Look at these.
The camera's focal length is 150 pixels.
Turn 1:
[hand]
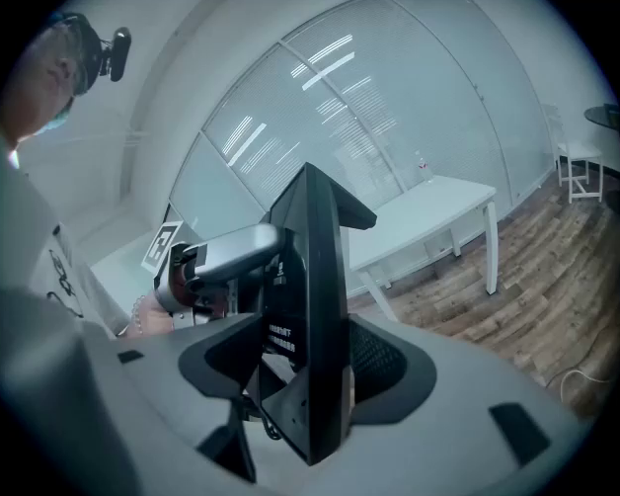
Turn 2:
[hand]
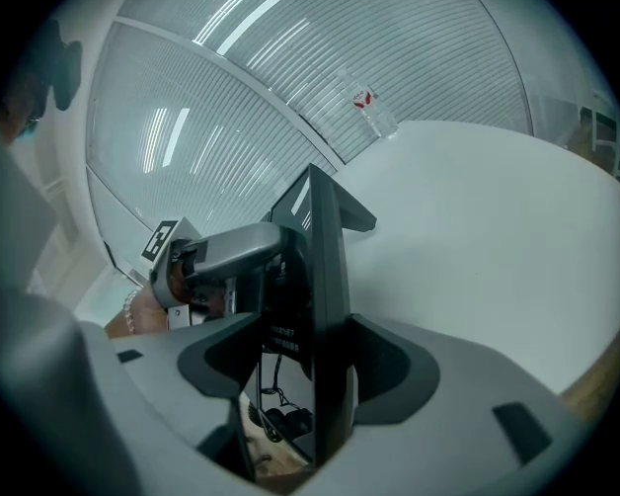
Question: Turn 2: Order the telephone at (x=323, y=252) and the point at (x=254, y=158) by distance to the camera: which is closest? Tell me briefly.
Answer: The telephone at (x=323, y=252).

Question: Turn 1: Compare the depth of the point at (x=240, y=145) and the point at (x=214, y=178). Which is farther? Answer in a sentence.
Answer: That's the point at (x=214, y=178).

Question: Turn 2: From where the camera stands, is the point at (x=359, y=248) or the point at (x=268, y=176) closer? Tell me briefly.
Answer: Looks like the point at (x=359, y=248).

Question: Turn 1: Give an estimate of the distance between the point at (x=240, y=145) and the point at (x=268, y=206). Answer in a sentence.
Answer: They're about 62.0 cm apart.

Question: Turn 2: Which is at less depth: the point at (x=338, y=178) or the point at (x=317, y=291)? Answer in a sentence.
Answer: The point at (x=317, y=291) is in front.

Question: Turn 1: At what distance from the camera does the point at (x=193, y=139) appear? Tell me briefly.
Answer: 109.8 cm, roughly.

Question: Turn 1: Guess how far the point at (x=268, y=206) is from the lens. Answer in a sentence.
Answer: I'd say 133.4 cm.

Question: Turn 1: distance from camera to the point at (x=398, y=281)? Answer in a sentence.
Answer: Its depth is about 134.8 cm.

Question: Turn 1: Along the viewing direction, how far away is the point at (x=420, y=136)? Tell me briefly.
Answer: Maybe 80.5 cm.

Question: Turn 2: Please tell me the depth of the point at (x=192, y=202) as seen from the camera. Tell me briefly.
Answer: 63.0 cm.

